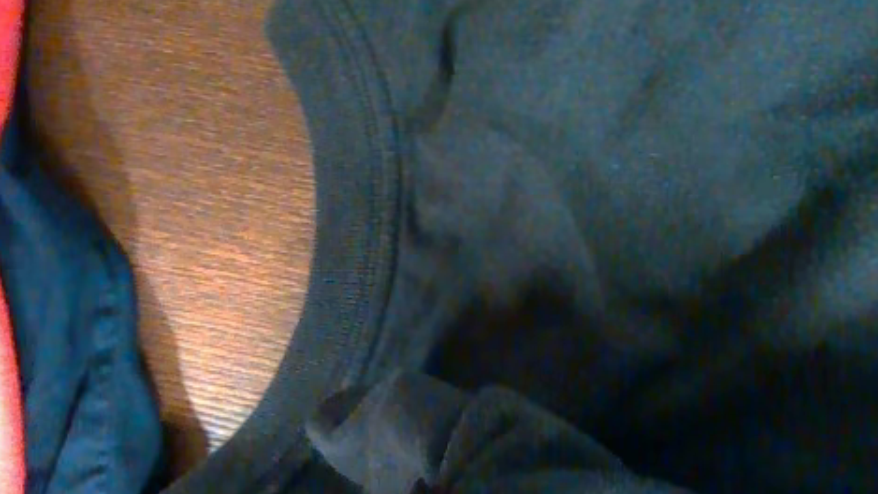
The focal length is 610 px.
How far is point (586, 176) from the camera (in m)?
0.157
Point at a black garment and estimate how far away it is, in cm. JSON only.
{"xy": [94, 433], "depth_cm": 16.9}
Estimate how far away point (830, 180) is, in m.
0.149
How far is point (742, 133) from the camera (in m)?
0.152
